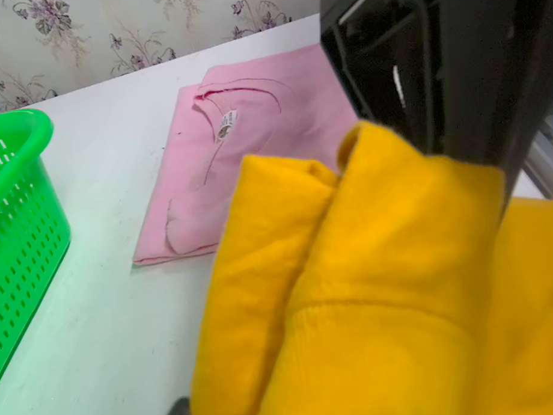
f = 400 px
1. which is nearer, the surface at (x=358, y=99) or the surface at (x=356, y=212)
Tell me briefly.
It's the surface at (x=356, y=212).
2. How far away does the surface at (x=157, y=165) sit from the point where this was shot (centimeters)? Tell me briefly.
Somewhere near 39.4 centimetres.
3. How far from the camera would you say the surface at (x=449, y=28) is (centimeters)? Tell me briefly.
It's 8.3 centimetres away.
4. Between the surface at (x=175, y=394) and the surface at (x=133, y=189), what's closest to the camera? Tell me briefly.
The surface at (x=175, y=394) sits closer.
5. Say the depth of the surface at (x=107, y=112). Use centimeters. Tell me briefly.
Approximately 51.7 centimetres.
